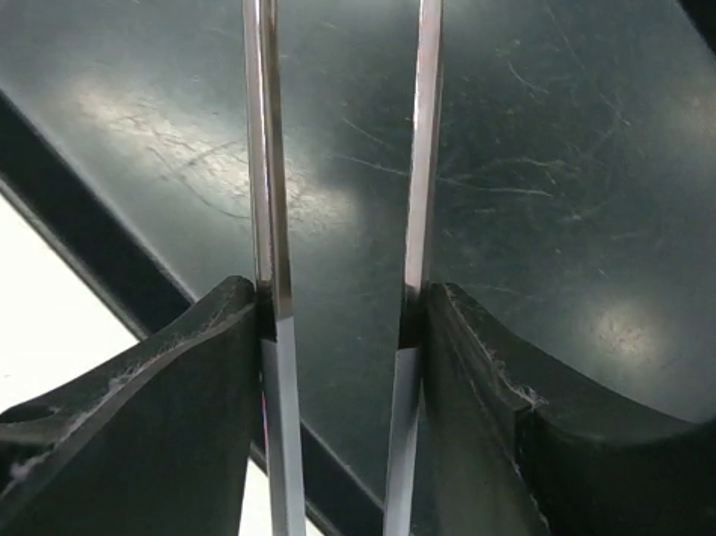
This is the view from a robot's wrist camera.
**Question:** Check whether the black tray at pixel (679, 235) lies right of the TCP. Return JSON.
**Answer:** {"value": true}

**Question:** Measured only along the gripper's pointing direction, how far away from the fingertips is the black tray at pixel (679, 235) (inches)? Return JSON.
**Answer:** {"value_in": 2.8}

